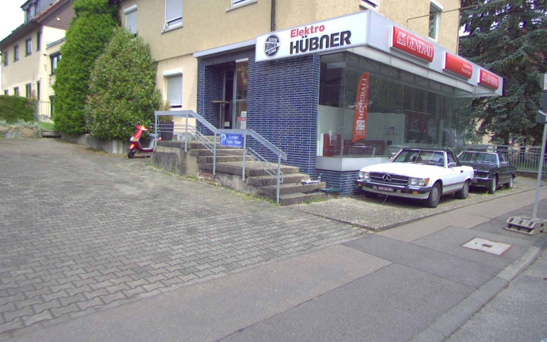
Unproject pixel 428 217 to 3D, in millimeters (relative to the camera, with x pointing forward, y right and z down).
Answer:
(7744, 3048, 882)

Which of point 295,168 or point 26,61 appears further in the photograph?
point 26,61

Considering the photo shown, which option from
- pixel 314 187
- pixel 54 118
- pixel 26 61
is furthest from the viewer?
pixel 26 61

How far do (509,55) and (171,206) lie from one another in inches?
816

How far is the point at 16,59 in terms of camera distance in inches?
1126

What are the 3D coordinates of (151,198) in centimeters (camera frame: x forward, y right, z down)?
(722, -238, 52)

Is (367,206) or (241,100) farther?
(241,100)

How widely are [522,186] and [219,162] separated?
11802mm

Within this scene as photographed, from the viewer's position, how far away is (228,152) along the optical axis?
354 inches

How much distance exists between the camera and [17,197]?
6342 mm

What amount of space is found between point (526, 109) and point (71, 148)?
72.3 ft

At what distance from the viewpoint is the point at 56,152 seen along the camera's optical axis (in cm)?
1240

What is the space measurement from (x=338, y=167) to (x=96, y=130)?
8.91m

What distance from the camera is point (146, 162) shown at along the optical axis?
1152 cm

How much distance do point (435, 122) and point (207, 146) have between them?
9.02 m

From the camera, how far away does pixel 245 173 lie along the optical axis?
857 centimetres

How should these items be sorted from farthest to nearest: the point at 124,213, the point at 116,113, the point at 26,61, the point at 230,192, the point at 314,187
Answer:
the point at 26,61
the point at 116,113
the point at 314,187
the point at 230,192
the point at 124,213

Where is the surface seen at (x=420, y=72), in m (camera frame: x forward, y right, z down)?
(12.09, 4.60, -2.98)

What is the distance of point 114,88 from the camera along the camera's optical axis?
1315 centimetres

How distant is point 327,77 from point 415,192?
9.20 m

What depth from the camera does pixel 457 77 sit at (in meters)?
14.3

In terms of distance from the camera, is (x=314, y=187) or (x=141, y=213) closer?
(x=141, y=213)

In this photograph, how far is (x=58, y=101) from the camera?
50.8 ft
